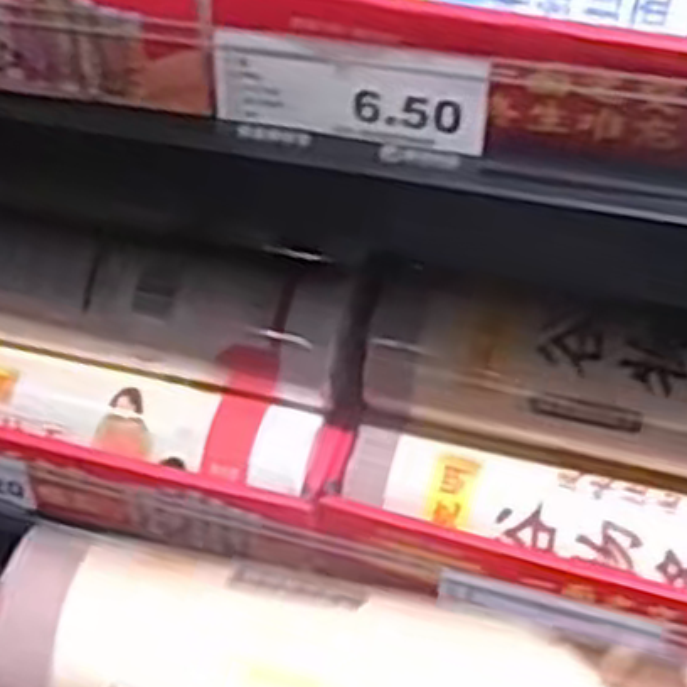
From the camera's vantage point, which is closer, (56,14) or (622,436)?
(56,14)

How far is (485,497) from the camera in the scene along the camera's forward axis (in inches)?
20.13

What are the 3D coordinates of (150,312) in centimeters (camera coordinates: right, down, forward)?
(-8.6, -1.4, 52.9)

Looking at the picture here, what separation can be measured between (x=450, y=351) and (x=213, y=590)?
0.17m

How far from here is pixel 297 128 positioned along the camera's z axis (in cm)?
40.7

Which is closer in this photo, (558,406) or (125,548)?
(125,548)

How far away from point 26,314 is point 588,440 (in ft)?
0.84

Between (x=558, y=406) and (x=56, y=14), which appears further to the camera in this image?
(x=558, y=406)

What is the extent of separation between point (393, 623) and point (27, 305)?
0.25 metres

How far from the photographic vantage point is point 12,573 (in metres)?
0.38

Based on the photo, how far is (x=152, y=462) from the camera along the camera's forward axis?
535mm

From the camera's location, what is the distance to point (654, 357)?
1.598ft

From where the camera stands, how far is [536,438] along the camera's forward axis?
50.5 centimetres

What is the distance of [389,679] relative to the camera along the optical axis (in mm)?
377

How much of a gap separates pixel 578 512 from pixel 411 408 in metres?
0.08

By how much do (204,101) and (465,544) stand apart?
0.723 feet

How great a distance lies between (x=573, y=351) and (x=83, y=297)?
214mm

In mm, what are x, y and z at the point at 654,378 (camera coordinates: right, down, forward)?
(121, 14, 488)

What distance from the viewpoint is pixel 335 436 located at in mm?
537

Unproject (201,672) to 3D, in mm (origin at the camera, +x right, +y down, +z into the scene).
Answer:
(-45, 104, 374)

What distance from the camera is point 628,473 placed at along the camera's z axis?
505 mm
